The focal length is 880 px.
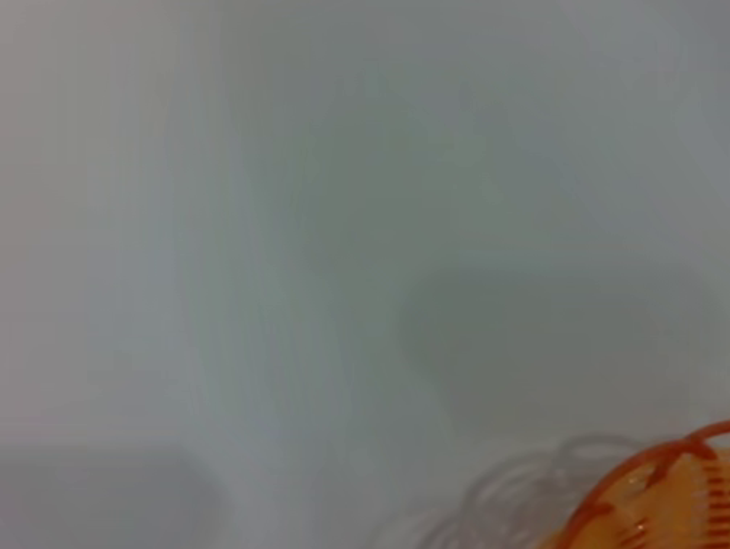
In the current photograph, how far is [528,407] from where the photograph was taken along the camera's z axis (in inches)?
9.12

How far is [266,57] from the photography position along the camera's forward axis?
26.2 centimetres

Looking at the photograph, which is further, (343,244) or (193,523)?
(343,244)

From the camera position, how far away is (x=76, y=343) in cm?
20.0

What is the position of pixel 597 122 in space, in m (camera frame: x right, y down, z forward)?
(0.076, -0.050, 0.295)

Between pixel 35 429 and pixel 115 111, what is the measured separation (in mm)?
90

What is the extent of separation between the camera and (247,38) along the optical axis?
10.36 inches

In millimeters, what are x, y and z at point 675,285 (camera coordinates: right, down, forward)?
(94, 3, 270)

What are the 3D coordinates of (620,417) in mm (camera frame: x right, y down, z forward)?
(69, 39, 240)

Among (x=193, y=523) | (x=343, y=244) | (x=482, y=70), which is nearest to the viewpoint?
(x=193, y=523)

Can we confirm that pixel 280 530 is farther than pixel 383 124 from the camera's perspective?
No

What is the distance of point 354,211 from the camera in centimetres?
24.5

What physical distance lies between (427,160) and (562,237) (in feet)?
0.15

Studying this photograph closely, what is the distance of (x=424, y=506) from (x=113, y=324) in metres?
0.08

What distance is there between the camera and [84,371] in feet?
0.65

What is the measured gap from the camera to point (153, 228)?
0.726 feet

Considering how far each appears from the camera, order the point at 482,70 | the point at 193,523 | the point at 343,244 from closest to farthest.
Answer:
1. the point at 193,523
2. the point at 343,244
3. the point at 482,70

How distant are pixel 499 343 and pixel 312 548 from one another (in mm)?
78

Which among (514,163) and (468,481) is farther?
(514,163)

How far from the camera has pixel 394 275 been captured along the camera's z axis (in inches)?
9.39

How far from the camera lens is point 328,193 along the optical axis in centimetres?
24.5

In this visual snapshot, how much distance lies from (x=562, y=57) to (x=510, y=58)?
2.1 centimetres
